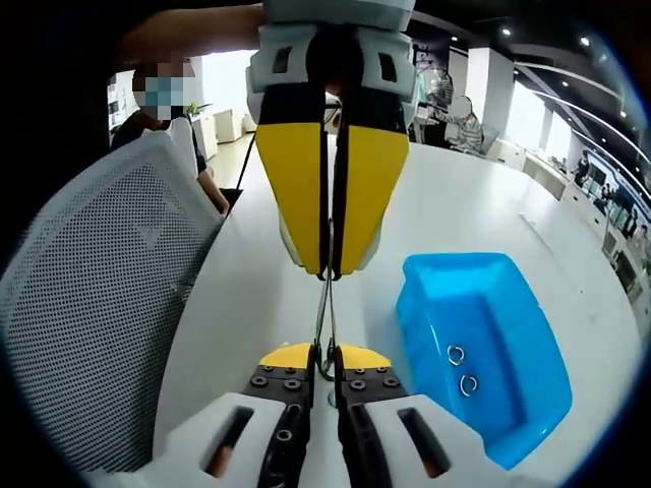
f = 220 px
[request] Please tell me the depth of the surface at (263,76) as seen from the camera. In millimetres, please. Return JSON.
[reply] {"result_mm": 60}
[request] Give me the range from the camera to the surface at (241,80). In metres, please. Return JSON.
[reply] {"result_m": 3.038}
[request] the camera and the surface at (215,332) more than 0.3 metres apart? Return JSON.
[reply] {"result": false}
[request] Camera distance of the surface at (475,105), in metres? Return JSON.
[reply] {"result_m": 2.608}
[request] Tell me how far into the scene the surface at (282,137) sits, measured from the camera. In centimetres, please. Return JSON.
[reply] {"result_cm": 5.8}
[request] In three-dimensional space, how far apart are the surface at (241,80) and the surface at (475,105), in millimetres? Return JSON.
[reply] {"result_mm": 4523}
